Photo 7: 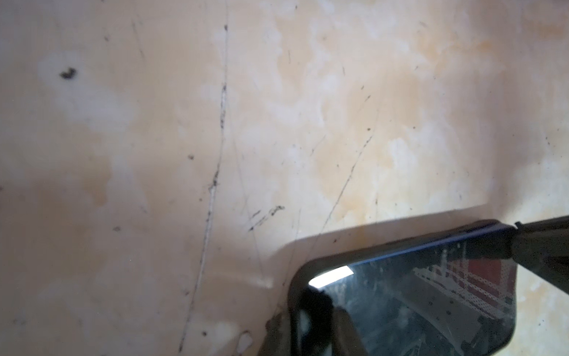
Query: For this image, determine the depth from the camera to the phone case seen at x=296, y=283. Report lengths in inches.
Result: 3.7 inches
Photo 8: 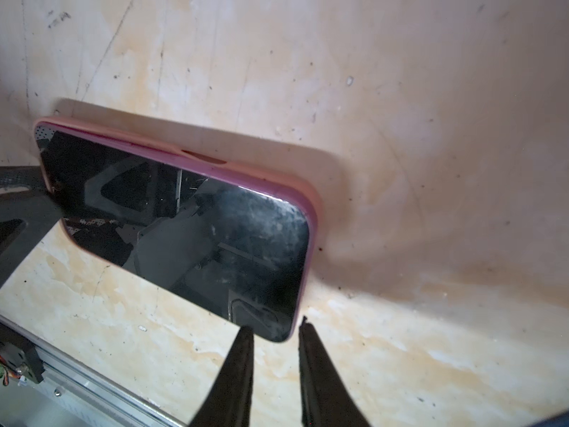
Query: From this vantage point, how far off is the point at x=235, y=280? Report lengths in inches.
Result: 4.1 inches
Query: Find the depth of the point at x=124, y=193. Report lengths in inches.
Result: 4.2 inches
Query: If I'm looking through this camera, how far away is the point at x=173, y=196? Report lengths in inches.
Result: 3.8 inches
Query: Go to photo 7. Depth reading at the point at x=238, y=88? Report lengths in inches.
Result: 3.8 inches
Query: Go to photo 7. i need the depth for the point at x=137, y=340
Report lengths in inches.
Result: 3.3 inches
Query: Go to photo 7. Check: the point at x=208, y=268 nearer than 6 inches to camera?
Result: yes
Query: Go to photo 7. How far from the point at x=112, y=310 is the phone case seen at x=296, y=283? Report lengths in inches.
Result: 2.3 inches
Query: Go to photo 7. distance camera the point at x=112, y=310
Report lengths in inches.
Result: 3.2 inches
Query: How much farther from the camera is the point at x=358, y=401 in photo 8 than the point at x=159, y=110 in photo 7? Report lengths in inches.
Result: 1.9 inches
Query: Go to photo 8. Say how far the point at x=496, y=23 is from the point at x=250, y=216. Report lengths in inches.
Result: 3.4 inches
